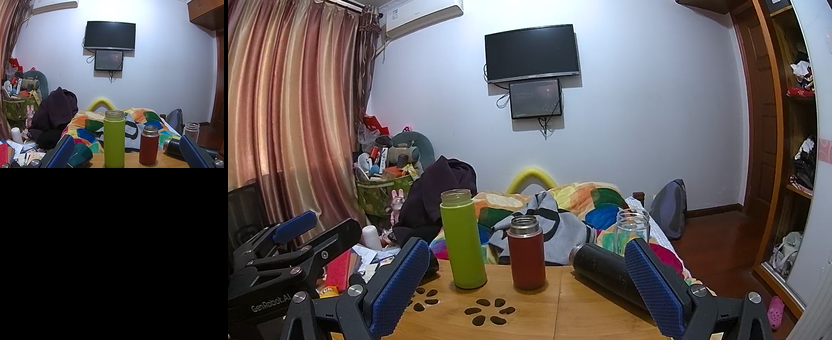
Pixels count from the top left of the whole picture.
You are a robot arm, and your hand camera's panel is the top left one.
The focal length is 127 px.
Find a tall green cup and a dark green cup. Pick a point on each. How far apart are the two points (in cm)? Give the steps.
Tall green cup: at (114, 141), depth ≈ 34.1 cm
Dark green cup: at (79, 157), depth ≈ 31.6 cm
Gap in the image plane ≈ 11.1 cm
Depth gap = 34.1 - 31.6 = 2.5 cm
Total distance = √(gap in the image plane² + depth gap²) = √(11.1² + 2.5²) = 11.4 cm
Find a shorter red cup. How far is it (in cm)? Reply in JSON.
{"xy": [149, 145], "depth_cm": 37.0}
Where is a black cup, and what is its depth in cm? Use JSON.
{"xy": [172, 147], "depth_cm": 42.1}
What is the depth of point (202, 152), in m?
0.08
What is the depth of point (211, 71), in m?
2.14
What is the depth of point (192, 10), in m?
1.71
